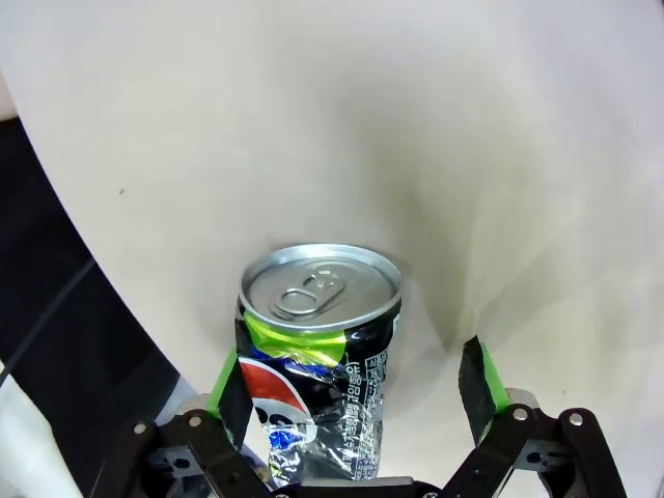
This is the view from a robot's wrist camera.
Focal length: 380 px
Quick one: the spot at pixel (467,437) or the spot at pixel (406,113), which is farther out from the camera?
the spot at pixel (467,437)

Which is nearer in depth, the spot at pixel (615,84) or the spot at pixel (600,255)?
the spot at pixel (615,84)

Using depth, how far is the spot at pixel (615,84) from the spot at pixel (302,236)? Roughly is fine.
about 12 cm

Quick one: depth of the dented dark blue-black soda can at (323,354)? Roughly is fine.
about 11 cm

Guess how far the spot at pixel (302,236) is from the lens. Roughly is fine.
about 14 cm

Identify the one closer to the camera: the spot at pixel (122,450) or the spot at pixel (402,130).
the spot at pixel (122,450)

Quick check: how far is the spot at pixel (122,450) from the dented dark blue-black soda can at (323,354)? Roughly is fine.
about 7 cm

